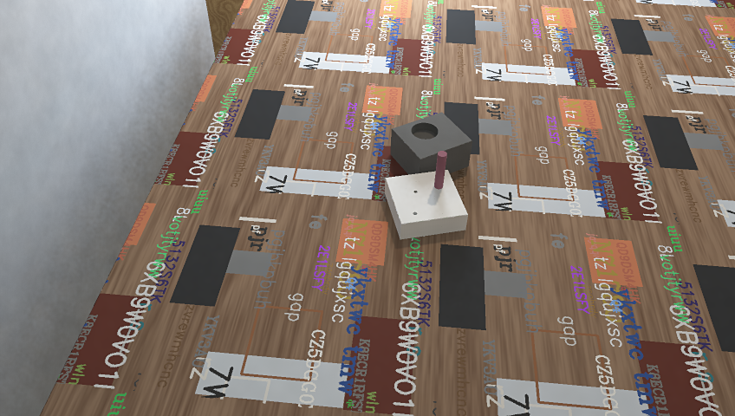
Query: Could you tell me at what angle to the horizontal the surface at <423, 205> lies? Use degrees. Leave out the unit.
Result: 0
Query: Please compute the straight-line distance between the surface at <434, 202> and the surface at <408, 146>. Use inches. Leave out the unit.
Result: 3
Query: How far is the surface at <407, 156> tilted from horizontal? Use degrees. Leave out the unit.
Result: 90
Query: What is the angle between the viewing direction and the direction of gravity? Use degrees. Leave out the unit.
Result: 46
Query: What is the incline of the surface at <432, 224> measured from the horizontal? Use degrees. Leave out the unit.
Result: 90
